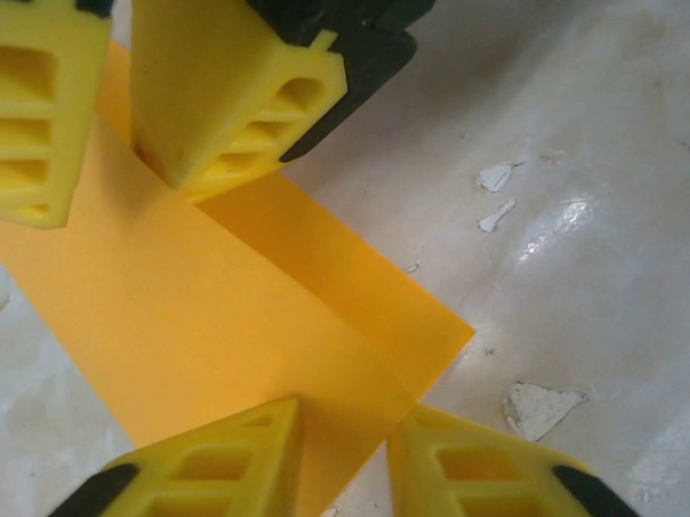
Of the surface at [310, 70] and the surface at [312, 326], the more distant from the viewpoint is the surface at [312, 326].
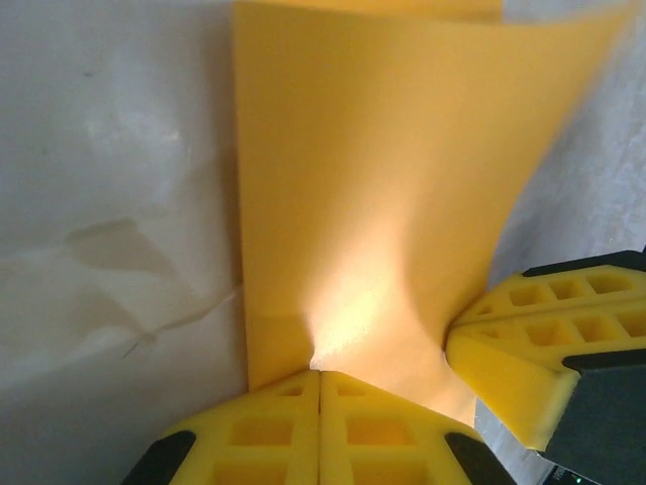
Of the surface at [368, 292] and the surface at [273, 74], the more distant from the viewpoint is the surface at [368, 292].
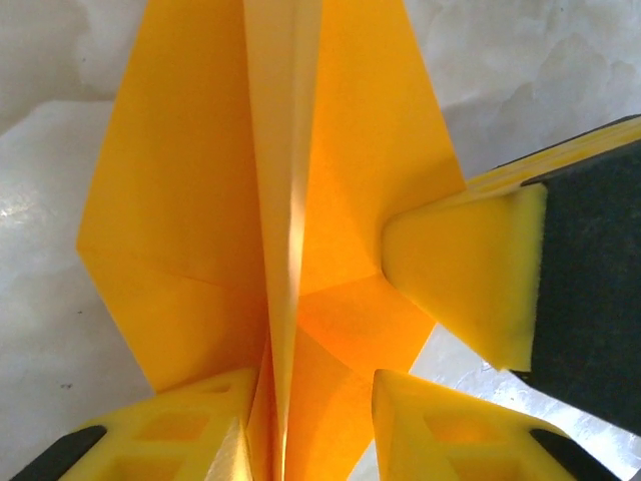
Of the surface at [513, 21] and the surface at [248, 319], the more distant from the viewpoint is the surface at [513, 21].
